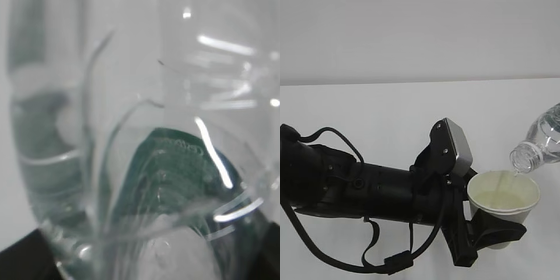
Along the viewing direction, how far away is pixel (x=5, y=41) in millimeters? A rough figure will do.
316 mm.
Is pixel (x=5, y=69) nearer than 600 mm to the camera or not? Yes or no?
yes
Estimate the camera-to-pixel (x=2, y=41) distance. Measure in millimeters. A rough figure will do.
The camera is 311 mm from pixel (x=2, y=41).
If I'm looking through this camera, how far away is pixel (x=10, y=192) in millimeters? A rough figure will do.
Estimated at 347 mm.
